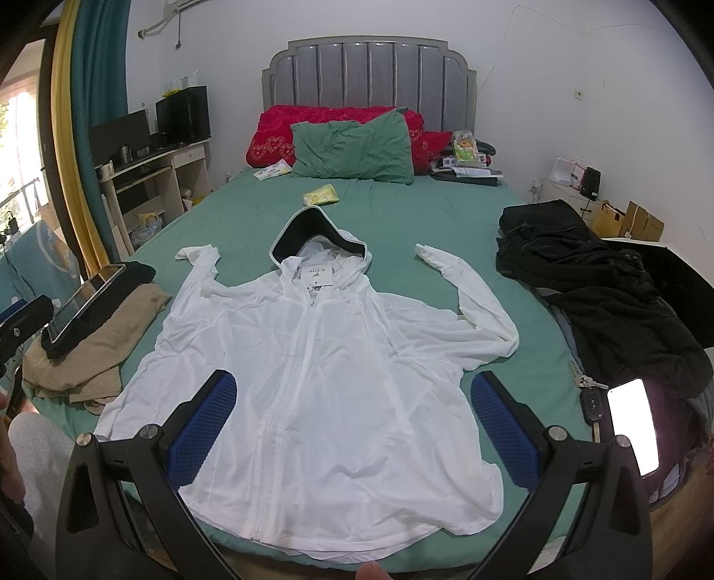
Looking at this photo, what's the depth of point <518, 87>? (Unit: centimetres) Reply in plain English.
Close to 127 centimeters.
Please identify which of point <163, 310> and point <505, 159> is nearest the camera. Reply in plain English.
Point <163, 310>.
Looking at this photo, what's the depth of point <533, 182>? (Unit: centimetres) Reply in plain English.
173 centimeters, roughly.
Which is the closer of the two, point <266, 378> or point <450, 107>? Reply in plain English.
I'd say point <266, 378>.
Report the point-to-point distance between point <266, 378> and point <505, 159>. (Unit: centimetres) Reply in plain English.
About 214 centimeters, straight-line.
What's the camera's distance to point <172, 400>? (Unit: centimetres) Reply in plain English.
31 centimeters from the camera.
